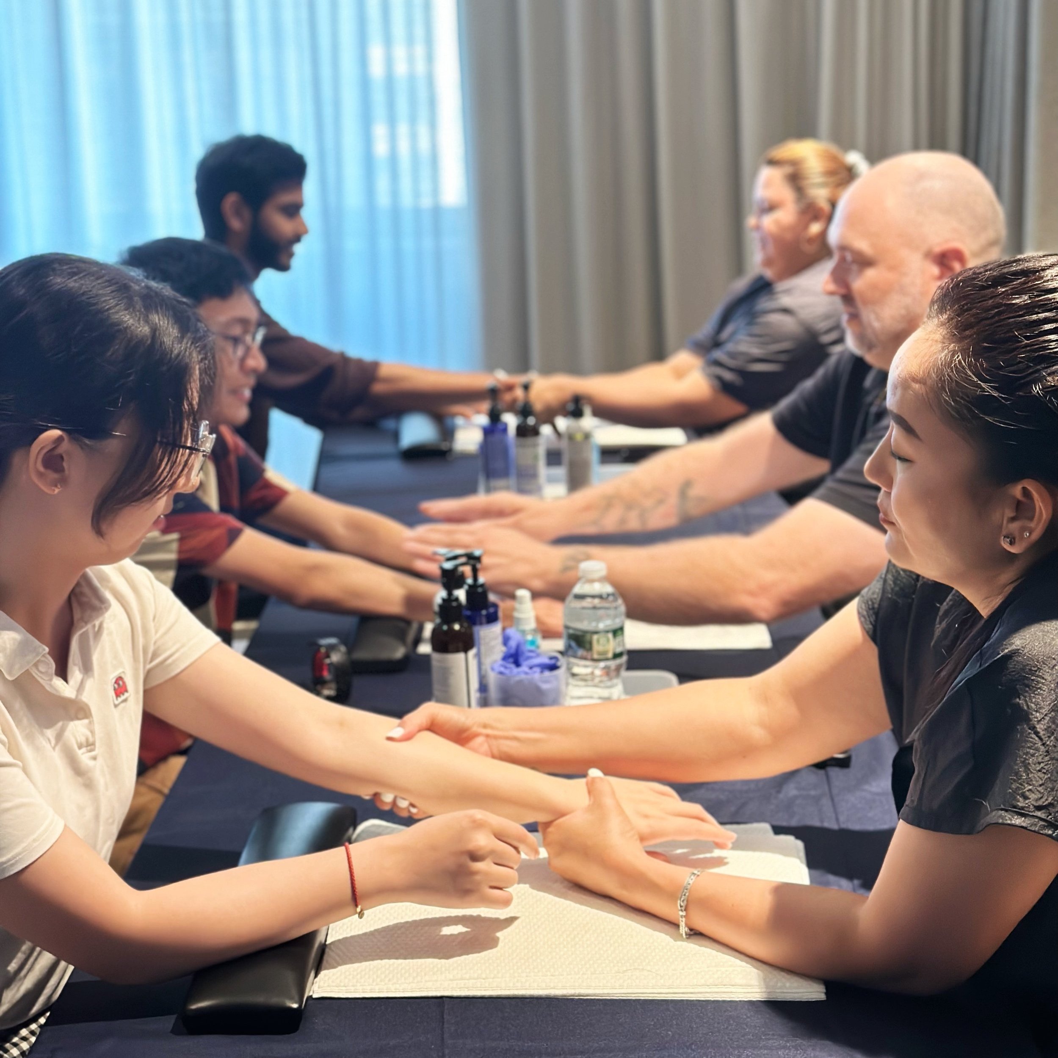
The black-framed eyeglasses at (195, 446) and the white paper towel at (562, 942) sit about 0.55 metres from each other.
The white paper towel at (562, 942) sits 1.69 metres from the camera.
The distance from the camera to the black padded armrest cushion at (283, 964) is 1.64 metres.
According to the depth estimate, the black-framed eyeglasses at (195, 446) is 1.73 metres from the camera.
